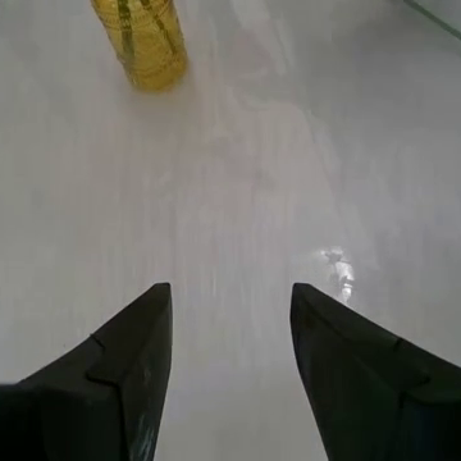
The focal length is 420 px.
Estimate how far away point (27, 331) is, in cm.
31.0
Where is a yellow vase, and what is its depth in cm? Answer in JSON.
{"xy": [141, 23], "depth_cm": 33.2}
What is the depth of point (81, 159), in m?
0.37
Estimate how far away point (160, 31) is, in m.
0.34
